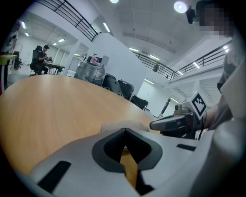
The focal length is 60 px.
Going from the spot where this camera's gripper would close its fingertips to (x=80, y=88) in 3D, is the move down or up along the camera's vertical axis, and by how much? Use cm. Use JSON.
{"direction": "up", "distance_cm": 13.0}

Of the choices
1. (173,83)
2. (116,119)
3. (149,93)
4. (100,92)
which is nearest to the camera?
(116,119)

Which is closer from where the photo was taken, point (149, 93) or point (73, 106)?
point (73, 106)

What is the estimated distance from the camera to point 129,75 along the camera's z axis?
2.410 m

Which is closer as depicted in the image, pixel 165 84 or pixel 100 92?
pixel 100 92

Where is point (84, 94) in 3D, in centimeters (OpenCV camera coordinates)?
(-23.8, -2.5, 31.4)

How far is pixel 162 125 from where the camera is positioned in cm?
14.3

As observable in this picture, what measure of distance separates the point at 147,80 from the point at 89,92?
16.343ft

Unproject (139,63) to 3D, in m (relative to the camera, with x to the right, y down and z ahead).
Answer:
(0.706, -1.573, 2.282)

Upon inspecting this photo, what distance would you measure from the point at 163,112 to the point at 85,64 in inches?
264.52

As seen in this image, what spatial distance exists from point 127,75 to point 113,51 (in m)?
1.479

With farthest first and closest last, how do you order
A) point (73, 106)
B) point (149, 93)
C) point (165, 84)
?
point (149, 93)
point (165, 84)
point (73, 106)

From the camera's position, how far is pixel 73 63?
8.659ft

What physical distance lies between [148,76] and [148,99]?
79.11 inches

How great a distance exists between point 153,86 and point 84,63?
4.993m

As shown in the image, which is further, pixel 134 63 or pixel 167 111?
pixel 167 111

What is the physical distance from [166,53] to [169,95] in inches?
155.06

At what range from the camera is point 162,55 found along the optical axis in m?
4.252

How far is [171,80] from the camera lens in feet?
9.562

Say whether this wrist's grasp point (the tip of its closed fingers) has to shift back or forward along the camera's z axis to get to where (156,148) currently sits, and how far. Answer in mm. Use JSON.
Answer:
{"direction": "back", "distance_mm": 61}

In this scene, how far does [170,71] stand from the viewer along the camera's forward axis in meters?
3.403

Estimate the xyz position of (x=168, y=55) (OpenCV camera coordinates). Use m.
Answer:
(4.232, -4.062, 3.855)

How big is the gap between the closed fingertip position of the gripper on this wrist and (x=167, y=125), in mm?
121

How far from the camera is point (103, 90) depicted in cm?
69.5

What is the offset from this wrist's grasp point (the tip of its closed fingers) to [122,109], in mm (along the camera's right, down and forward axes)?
(-17, 18, 292)

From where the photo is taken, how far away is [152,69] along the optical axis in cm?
361.3

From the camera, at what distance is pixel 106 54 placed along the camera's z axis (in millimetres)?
2377
